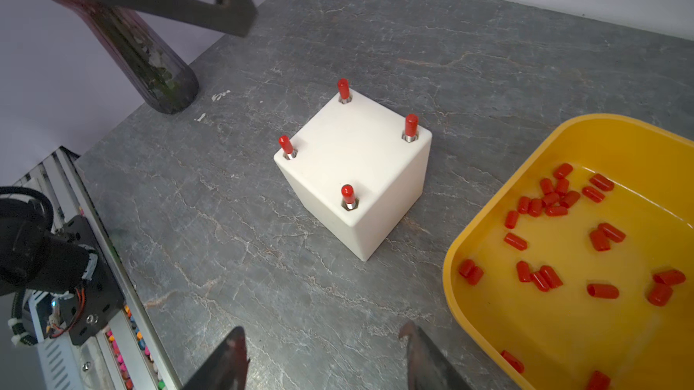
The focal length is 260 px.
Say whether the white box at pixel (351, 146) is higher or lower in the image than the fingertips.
higher

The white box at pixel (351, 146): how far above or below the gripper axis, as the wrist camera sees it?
up by 17 mm

